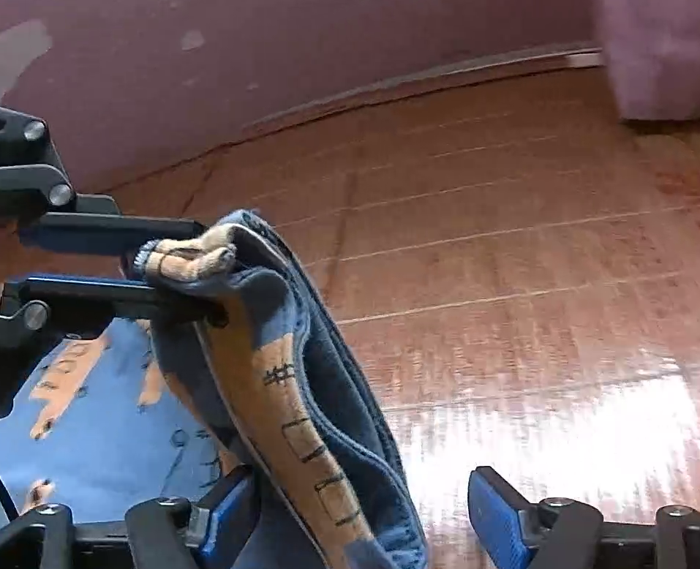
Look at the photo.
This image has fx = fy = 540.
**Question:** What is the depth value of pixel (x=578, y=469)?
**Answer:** 158 mm

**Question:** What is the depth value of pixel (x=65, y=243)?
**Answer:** 139 mm

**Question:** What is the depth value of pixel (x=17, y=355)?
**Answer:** 123 mm

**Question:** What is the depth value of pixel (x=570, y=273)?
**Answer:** 241 mm

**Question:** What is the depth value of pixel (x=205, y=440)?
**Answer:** 216 mm

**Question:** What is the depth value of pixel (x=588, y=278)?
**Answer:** 234 mm

